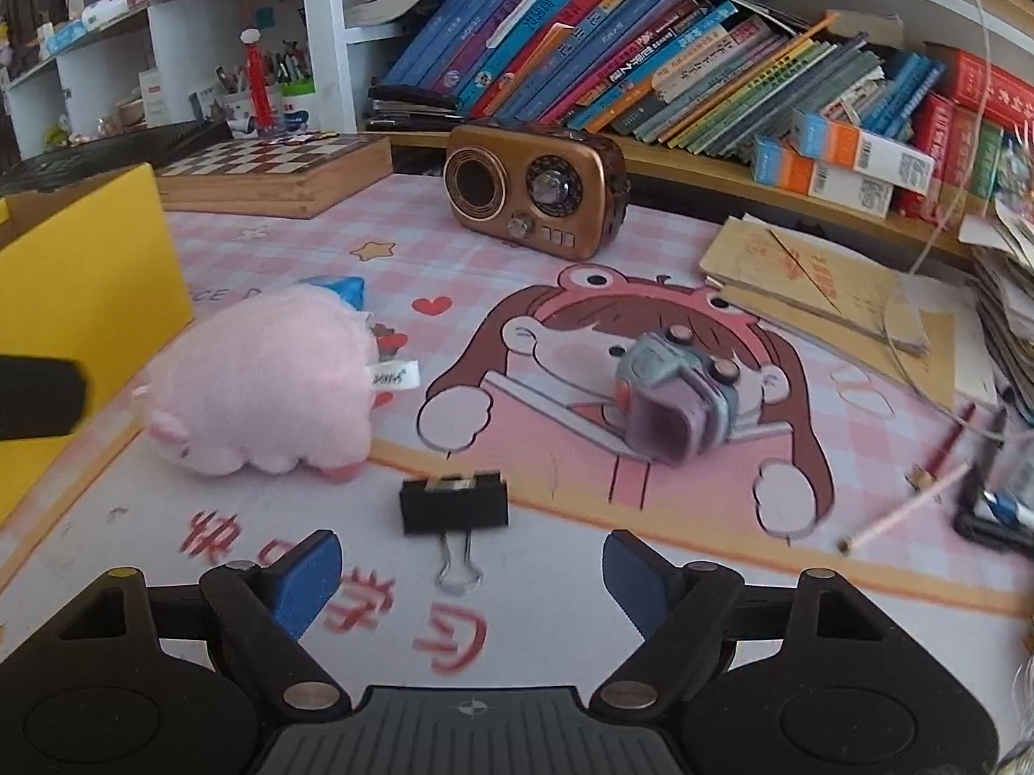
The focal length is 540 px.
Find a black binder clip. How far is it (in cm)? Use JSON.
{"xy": [451, 503], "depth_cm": 20.1}
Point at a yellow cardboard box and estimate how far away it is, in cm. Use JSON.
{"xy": [74, 271], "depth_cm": 23.3}
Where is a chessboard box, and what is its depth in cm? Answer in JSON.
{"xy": [290, 180], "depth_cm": 43.9}
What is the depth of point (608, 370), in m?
0.282
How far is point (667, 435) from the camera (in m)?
0.220
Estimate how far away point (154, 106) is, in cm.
74.6
